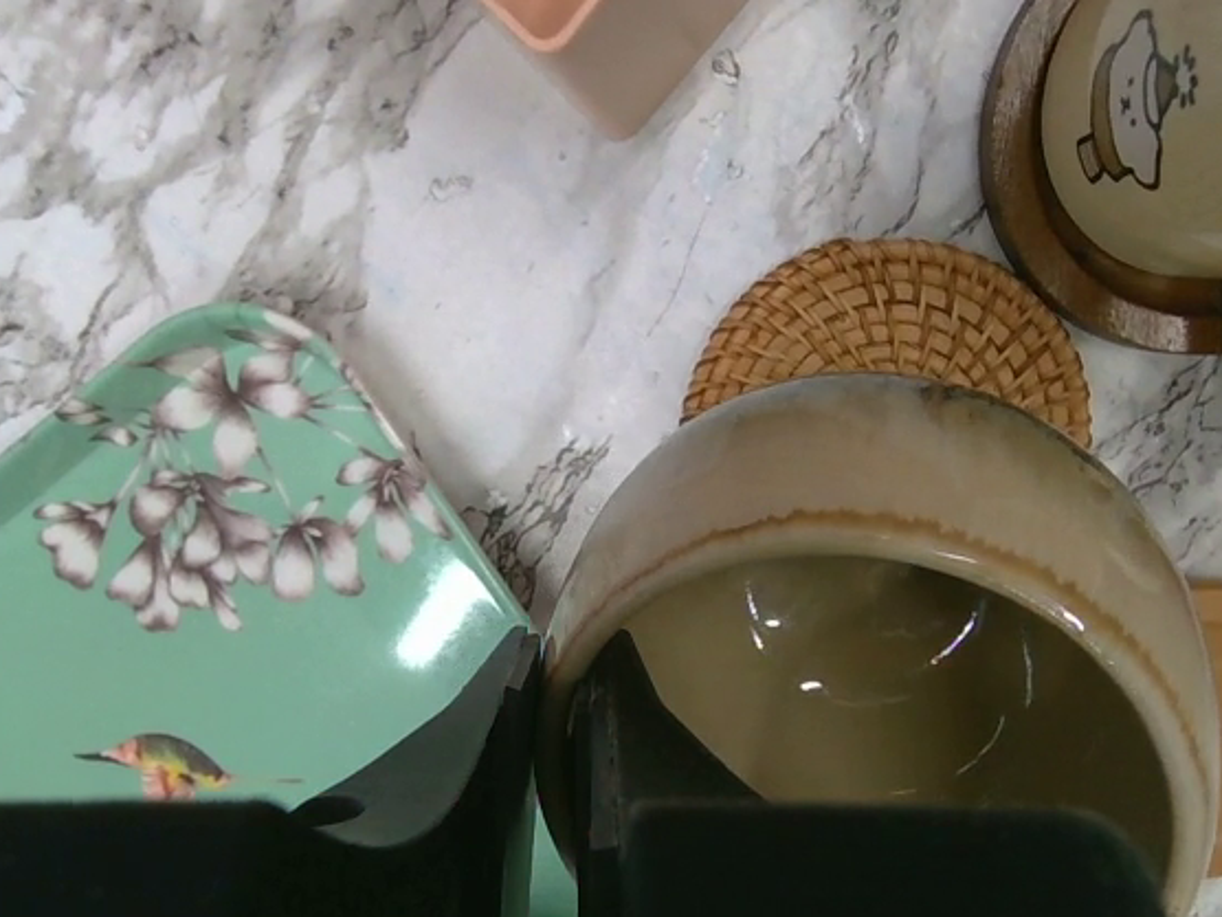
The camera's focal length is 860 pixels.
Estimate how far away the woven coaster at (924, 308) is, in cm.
21.6
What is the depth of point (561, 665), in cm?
11.6
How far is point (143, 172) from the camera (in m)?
0.248
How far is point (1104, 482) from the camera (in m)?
0.113
